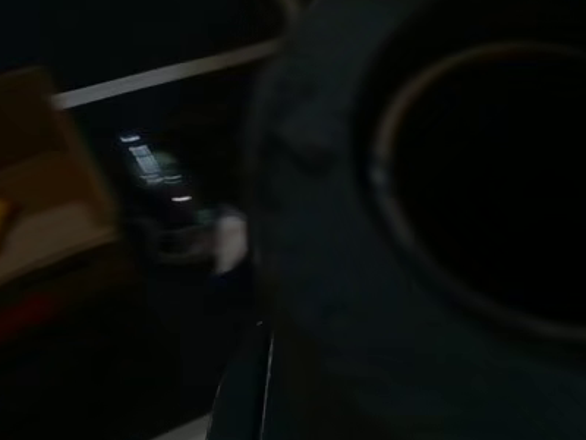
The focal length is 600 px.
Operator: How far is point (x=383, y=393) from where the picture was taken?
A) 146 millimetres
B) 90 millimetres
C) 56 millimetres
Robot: C
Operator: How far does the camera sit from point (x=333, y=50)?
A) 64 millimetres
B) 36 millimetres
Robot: A
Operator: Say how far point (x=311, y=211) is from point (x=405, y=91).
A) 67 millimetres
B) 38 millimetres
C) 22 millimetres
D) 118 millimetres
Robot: C
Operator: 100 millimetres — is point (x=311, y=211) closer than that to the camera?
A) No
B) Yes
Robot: B
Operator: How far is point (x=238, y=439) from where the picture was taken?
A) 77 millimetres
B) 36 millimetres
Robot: A
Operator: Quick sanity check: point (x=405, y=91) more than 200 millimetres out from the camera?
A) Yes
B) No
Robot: B
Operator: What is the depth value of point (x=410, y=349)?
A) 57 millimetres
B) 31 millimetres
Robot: A
